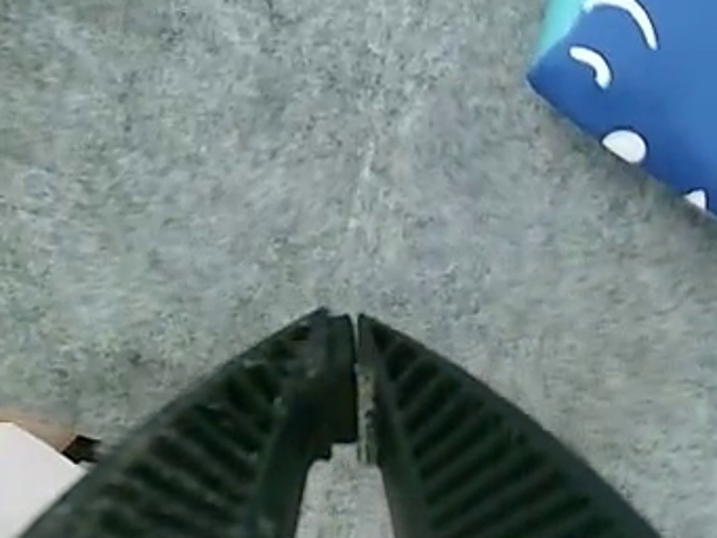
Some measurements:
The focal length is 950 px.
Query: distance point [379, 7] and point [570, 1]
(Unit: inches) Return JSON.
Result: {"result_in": 1.9}
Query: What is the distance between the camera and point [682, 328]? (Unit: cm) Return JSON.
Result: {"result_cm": 27.7}
